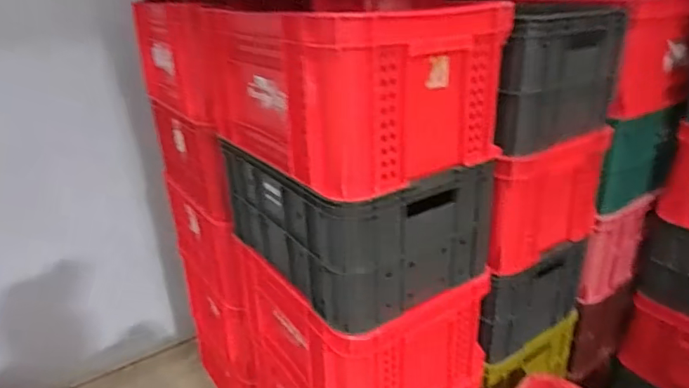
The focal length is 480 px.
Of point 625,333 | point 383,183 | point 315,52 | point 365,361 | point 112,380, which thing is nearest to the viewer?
point 315,52

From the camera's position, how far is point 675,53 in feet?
3.539

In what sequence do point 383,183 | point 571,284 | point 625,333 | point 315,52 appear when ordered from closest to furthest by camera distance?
point 315,52 → point 383,183 → point 571,284 → point 625,333

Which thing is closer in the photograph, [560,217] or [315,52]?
[315,52]

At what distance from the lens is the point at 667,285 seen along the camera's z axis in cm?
122.0

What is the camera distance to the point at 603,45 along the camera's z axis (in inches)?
34.44

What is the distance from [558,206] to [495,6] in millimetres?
467

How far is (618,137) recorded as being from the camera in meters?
1.025

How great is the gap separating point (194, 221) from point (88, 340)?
3.317ft

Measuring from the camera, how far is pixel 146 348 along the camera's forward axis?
2.099 metres

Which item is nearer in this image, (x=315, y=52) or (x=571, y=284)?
(x=315, y=52)

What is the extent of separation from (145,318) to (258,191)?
1.461 metres

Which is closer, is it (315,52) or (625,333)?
(315,52)

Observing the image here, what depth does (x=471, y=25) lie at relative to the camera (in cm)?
69.1

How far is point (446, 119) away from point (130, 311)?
5.954 feet

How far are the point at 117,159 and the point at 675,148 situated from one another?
201.1 cm

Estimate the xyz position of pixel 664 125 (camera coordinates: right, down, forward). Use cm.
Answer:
(76.7, -16.5, 113.7)

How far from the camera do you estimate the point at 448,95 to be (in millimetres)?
730

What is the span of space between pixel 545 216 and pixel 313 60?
0.600 m

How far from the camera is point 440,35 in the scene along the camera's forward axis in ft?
2.154

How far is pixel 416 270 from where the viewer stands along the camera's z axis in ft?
2.600

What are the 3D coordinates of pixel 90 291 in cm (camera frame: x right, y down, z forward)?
(-102.4, 39.4, 199.3)

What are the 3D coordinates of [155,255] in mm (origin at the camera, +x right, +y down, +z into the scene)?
(-829, 269, 2162)
